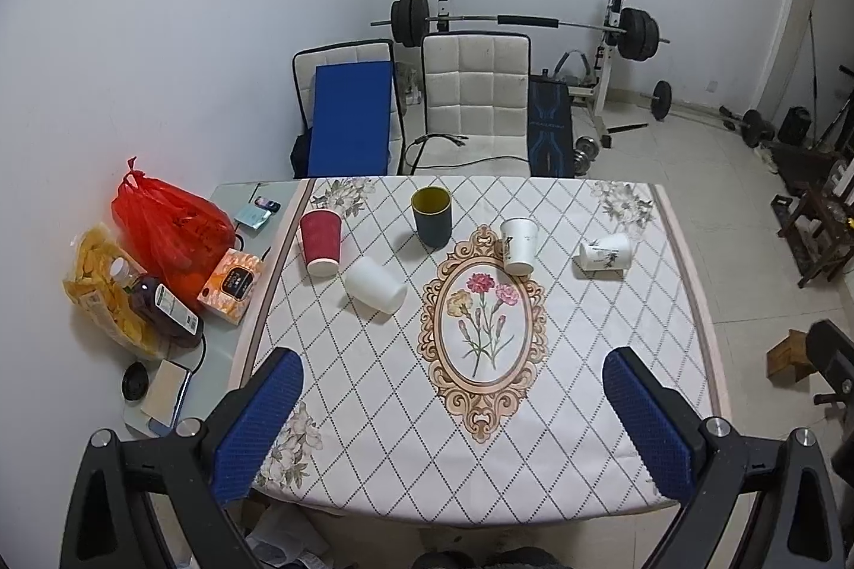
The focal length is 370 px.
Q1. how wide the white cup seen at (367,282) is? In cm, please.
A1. About 6.7 centimetres across.

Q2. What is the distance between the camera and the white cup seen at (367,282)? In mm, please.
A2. The white cup seen at (367,282) sits about 585 millimetres away.

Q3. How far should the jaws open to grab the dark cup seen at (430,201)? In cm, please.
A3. Looks like 6.5 centimetres.

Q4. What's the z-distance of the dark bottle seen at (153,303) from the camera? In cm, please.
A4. Its depth is about 46.1 centimetres.

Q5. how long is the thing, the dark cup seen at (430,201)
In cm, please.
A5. Roughly 11.8 centimetres at its longest.

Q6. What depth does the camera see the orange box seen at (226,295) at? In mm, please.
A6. Looks like 587 millimetres.

